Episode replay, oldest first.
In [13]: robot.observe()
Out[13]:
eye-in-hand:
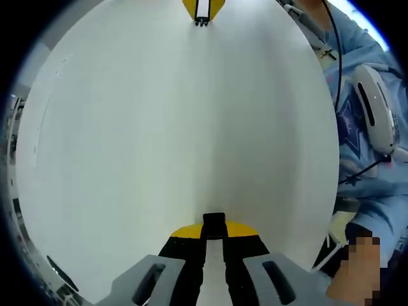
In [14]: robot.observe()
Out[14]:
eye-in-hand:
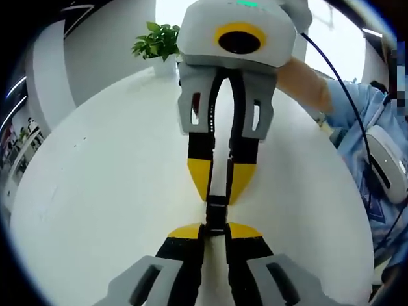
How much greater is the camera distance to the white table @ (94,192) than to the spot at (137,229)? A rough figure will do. about 3 cm
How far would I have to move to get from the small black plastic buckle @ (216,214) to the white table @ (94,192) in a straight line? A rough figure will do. about 17 cm
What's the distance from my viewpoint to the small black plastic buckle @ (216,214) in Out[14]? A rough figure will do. about 12 cm
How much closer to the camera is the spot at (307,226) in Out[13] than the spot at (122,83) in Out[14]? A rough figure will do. 63 cm
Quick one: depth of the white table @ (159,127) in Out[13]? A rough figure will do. about 12 cm
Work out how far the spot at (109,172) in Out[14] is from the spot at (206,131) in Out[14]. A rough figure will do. about 16 cm
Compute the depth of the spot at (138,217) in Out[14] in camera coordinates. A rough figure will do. about 12 cm
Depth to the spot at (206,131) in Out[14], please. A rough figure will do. about 11 cm
